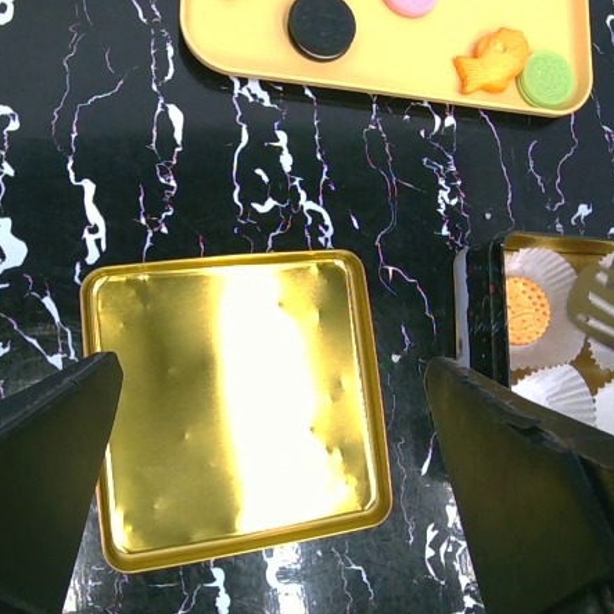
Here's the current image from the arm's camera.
Along the camera's axes, how far is it from the orange fish at (502, 54) to the tray at (248, 440) in each of left/right, up/down and forward/back? Measure in m. Count right and down and forward as positive.
[-0.178, 0.262, -0.050]
Does the orange fish at (502, 54) measure less than 0.08 metres in width?
yes
